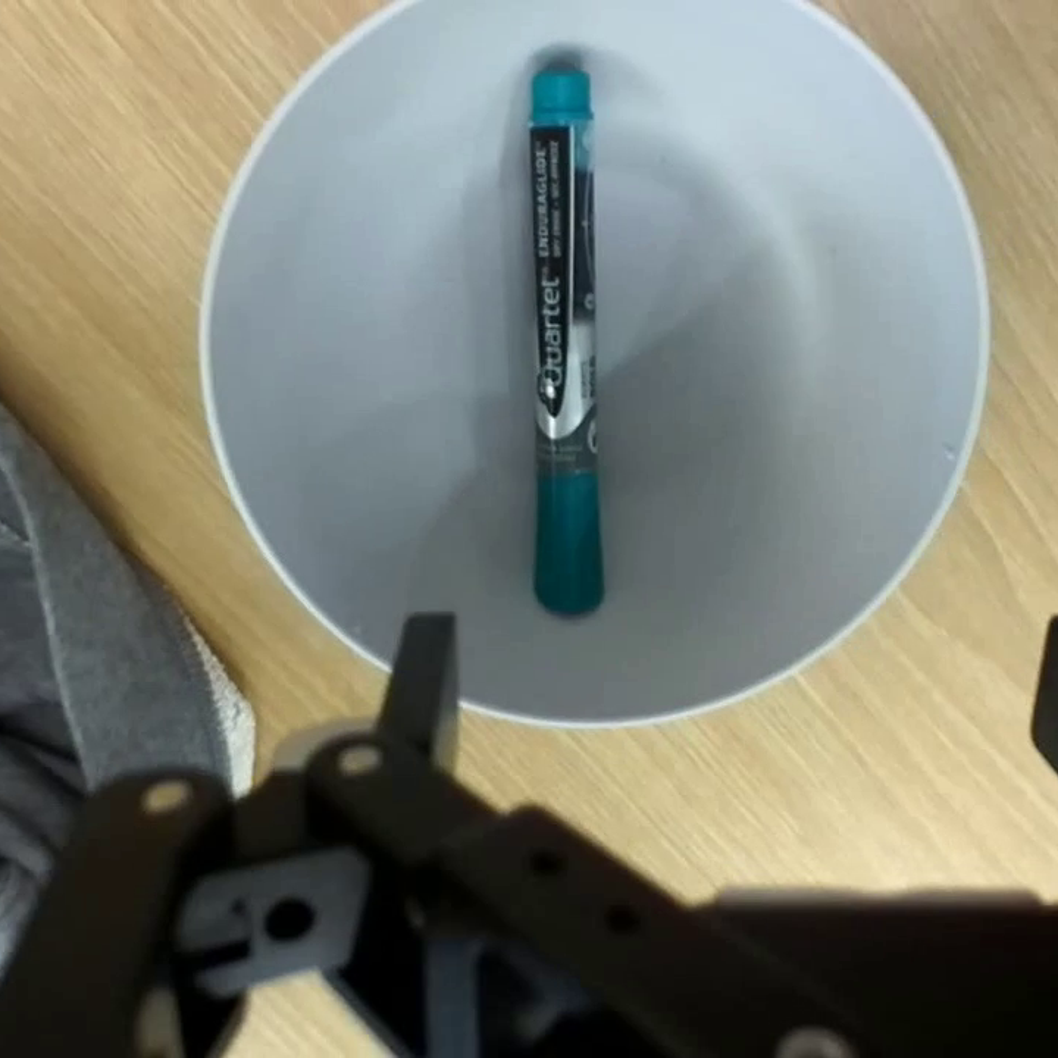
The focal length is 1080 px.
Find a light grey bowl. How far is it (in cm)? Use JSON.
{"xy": [357, 338], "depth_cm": 27.7}
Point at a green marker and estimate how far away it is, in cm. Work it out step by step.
Position in the image: (567, 324)
Edge pixels: (563, 66), (569, 616)
Apparent span = sqrt((569 - 563)**2 + (616 - 66)**2) = 550 px
Actual span ~ 13.4 cm
Depth = focal length * actual span / apparent span = 1080 * 13.4 / 550 = 26.3 cm
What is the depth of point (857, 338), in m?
0.262
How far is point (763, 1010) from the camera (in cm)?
7.3
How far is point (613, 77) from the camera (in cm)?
24.7
